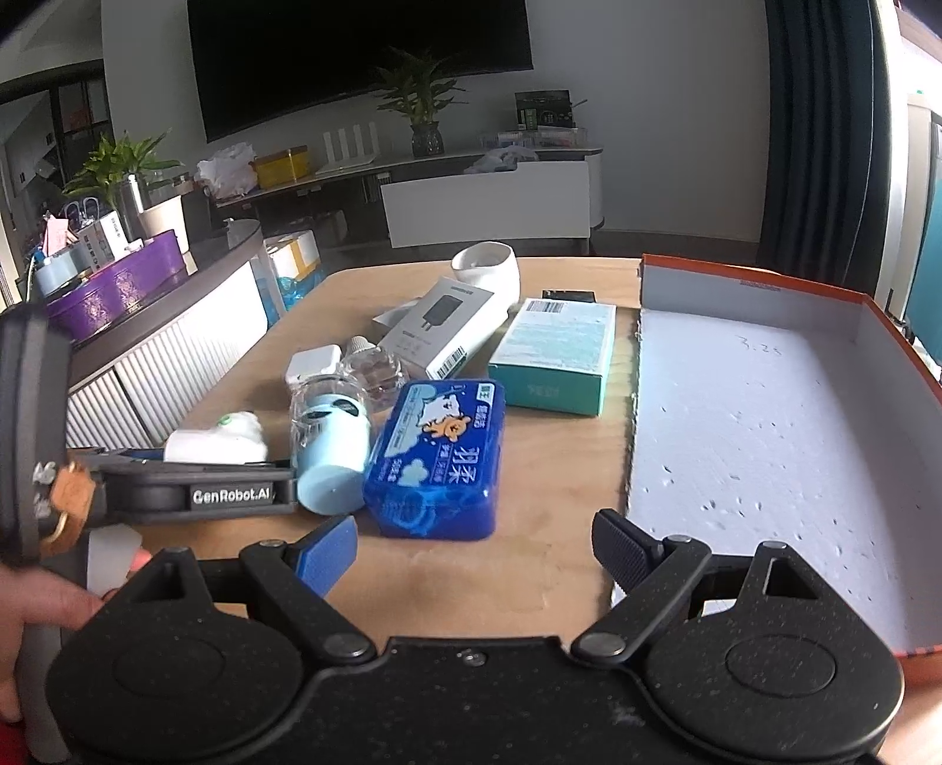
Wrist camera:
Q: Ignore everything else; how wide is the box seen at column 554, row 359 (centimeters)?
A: 6.8 centimeters
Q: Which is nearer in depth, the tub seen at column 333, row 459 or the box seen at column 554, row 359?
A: the tub
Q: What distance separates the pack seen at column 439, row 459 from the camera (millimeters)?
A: 189 millimeters
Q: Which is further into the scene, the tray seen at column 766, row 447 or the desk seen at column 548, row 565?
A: the tray
